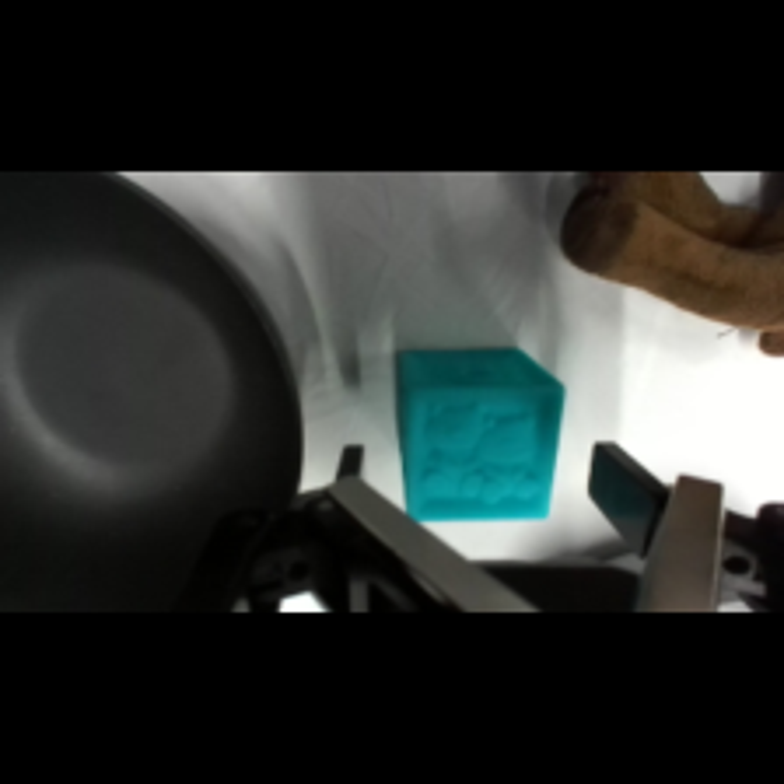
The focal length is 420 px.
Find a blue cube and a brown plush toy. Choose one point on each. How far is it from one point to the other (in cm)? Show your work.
Blue cube: pixel (481, 432), depth ≈ 15.1 cm
Brown plush toy: pixel (666, 236), depth ≈ 14.5 cm
Gap across the image ≈ 9.2 cm
Depth gap = 15.1 − 14.5 = 0.6 cm
Total distance = √(gap across the image² + depth gap²) = √(9.2² + 0.6²) = 9.2 cm
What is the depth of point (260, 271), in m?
0.175
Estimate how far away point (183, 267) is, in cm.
17.1
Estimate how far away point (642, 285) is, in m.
0.154
